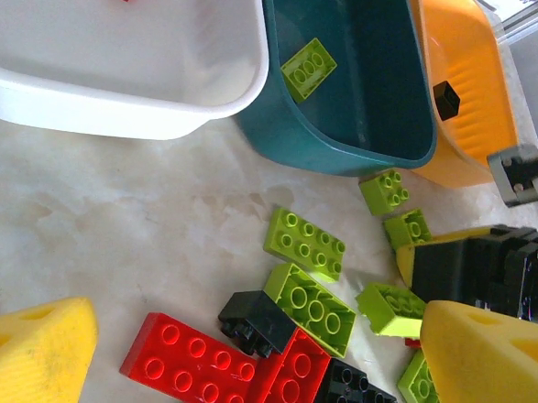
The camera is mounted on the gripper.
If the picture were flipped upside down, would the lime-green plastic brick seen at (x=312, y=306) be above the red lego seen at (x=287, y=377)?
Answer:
no
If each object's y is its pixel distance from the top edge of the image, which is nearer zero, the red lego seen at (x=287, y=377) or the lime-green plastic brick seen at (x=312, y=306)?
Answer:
the lime-green plastic brick
